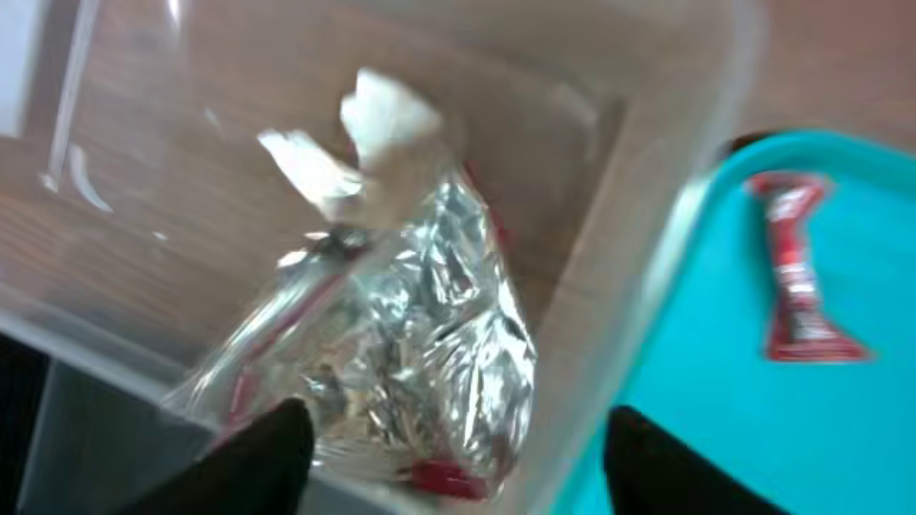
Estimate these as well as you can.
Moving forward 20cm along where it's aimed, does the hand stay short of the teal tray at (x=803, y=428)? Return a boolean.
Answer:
false
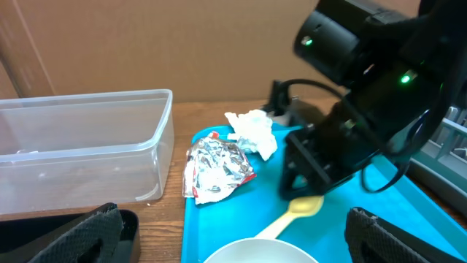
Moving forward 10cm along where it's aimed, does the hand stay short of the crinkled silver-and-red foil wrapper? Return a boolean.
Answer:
true
